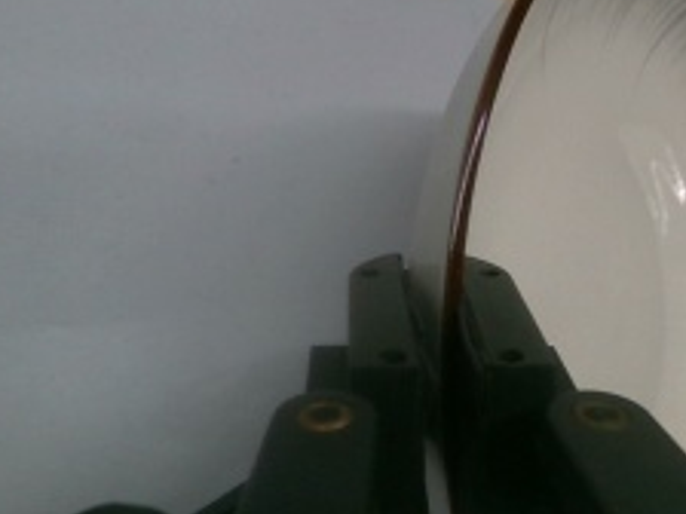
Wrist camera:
I want to know how far the plate at (666, 252) is from the camera. Measure in centimetres. Number only.
Answer:
19.7
How far into the scene is the surface at (286, 466), counting from the camera in centimetres? Number only.
Answer:
6.3
Is the surface at (136, 218) less than 22 centimetres from the camera?
Answer:
Yes.
Let me know the depth of the surface at (185, 154). Measure in centimetres. Number only.
Answer:
13.9
Are the camera and the surface at (301, 335) separated by more than 5.7 centimetres?
Answer:
Yes.
Length of the straight line joining the plate at (666, 252) and the surface at (301, 335) in centimetres? Number only.
Answer:
12.2
